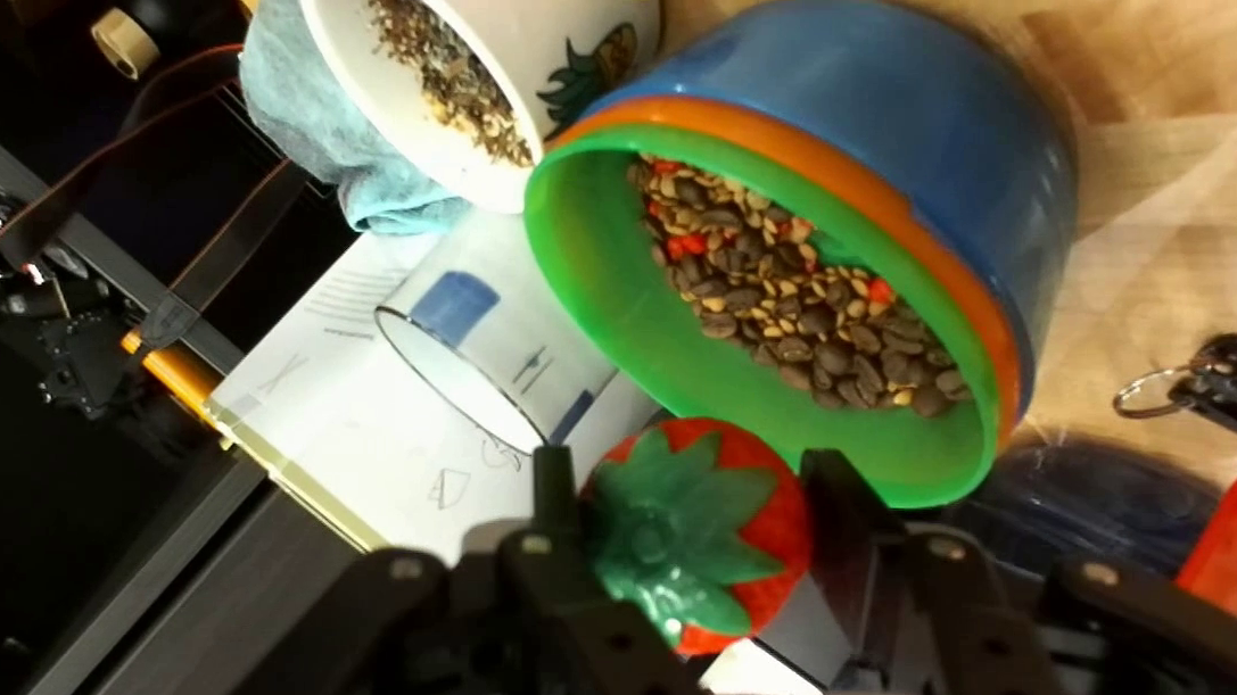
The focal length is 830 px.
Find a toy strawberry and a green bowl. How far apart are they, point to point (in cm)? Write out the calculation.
Toy strawberry: pixel (700, 537), depth ≈ 14.1 cm
Green bowl: pixel (922, 457), depth ≈ 20.4 cm
Offset across the image ≈ 6.7 cm
Depth offset = 20.4 - 14.1 = 6.3 cm
Total distance = √(offset across the image² + depth offset²) = √(6.7² + 6.3²) = 9.2 cm
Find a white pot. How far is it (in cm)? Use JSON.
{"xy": [558, 48], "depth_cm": 18.9}
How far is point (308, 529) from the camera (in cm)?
76.1
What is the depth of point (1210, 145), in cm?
15.1
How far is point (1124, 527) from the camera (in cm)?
24.5
